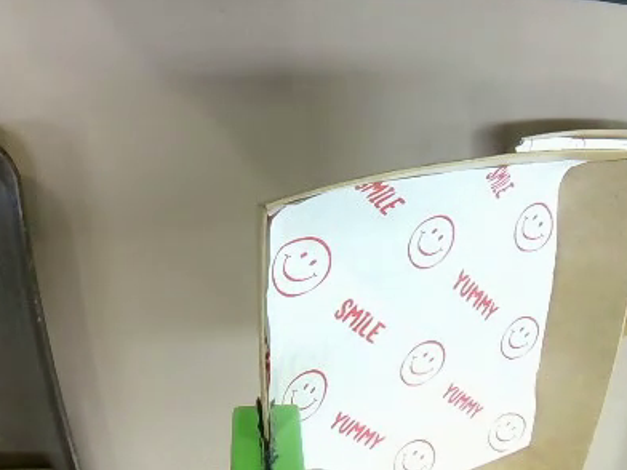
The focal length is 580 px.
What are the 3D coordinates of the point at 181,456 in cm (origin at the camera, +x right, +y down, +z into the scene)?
(-9.1, 15.4, 37.5)

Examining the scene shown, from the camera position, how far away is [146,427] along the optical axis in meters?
0.366

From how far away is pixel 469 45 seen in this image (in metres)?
0.340

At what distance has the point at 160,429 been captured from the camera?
368mm

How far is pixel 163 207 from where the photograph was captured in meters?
0.334

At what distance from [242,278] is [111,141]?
11.4 centimetres

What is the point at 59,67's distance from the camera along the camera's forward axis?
0.997 feet

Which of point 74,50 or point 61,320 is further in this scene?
point 61,320

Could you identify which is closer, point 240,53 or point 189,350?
point 240,53

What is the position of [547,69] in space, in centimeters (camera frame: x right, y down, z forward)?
(15.5, -10.9, 35.2)

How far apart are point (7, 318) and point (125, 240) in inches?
3.73

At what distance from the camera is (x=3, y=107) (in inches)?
11.92

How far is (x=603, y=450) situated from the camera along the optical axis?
446 millimetres

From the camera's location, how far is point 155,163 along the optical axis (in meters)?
0.327

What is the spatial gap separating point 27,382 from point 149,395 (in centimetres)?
8.3

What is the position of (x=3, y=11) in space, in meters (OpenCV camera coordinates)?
(-0.179, -0.133, 0.289)

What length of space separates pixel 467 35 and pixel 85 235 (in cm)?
26.4

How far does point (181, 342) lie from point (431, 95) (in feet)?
0.719

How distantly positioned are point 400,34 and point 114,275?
0.742 ft

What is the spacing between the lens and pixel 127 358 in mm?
352

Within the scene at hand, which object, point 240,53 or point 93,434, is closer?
point 240,53
